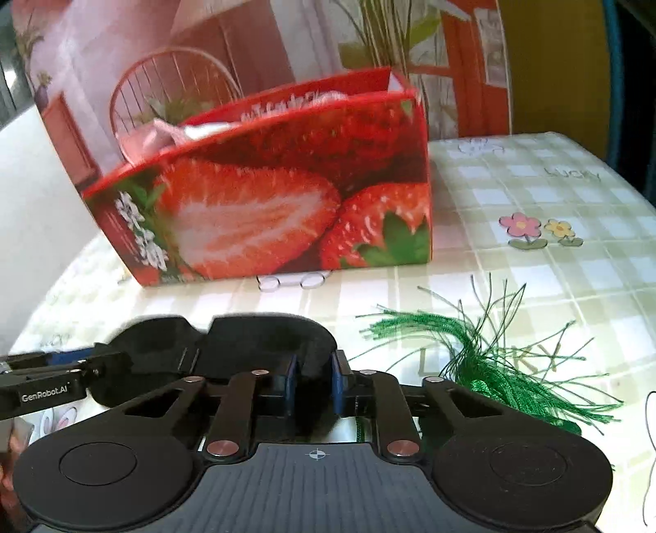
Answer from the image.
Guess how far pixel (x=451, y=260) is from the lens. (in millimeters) 219
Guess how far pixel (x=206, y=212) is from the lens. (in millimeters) 221
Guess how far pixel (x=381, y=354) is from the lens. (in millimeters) 179
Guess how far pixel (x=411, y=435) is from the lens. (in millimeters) 60
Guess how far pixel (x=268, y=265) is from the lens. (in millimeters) 251
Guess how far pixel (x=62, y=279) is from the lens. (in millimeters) 420
